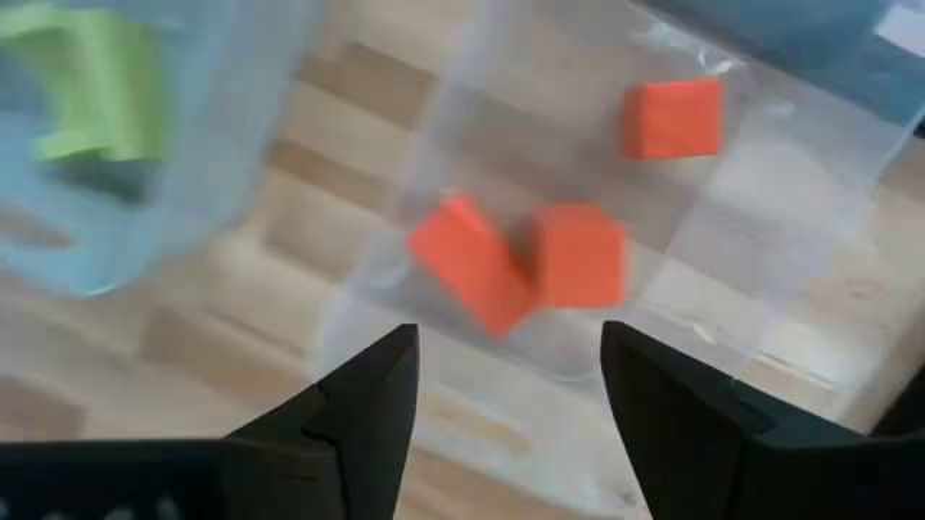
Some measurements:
Determine the left-right offset of the red-orange block at (x=583, y=246) from the fingertips. In meters, please. Use a full sentence.
=> Taken left-right from the claw, the red-orange block at (x=583, y=246) is located 0.029 m right.
By how much should the gripper move forward to bring its tips level with the red-orange block at (x=583, y=246) in meters? Use a full sentence.
=> The red-orange block at (x=583, y=246) lies ahead of the gripper tips, along the gripper axis, by 0.063 m.
In the wrist cam, what up/down offset separates the end effector's pointing axis from the red-orange block at (x=583, y=246) in meters? Use a full sentence.
=> To line the gripper up with the red-orange block at (x=583, y=246) in its own frame, it must move 0.002 m up.
